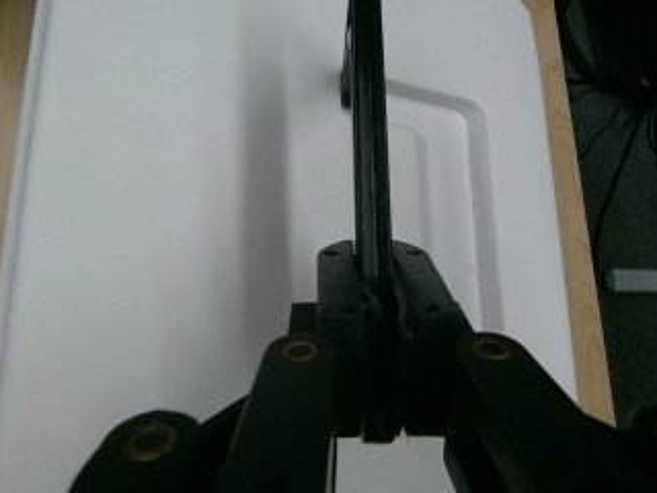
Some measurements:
(1) Find the distance between the spot at pixel (647, 307) and the camera. (in m)
Solution: 1.30 metres
(2) Tell me the distance between the camera and the spot at pixel (372, 286). (in m)
Solution: 0.09 metres
(3) What depth does the camera see the spot at pixel (516, 430) at in m?
Solution: 0.05 metres
(4) Depth of the spot at pixel (606, 337) from the viewer in m?
Solution: 1.23 metres
